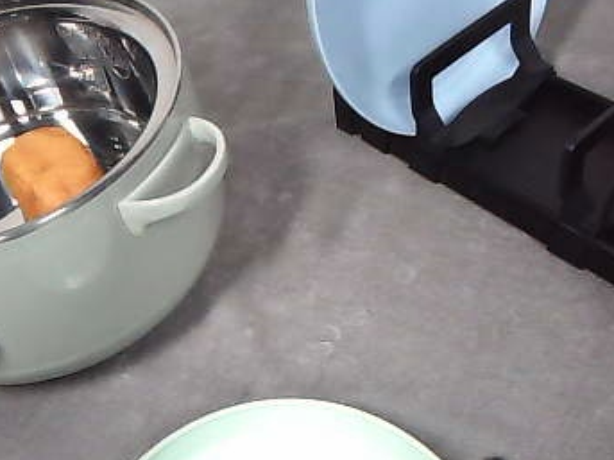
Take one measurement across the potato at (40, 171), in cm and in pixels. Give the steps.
Physical size ≈ 5.3 cm
Edges: (9, 192), (82, 143)
Size in pixels = √((82 − 9)² + (192 − 143)²) = 88 px
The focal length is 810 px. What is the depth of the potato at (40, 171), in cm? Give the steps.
Distance = focal length × physical size ÷ size in pixels = 810 × 5.3 ÷ 88 = 48.8 cm
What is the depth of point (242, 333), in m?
0.49
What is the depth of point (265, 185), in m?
0.57
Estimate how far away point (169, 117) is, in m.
0.43
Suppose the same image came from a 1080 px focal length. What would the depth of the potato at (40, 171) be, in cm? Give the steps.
Distance = focal length × physical size ÷ size in pixels = 1080 × 5.3 ÷ 88 = 65.0 cm
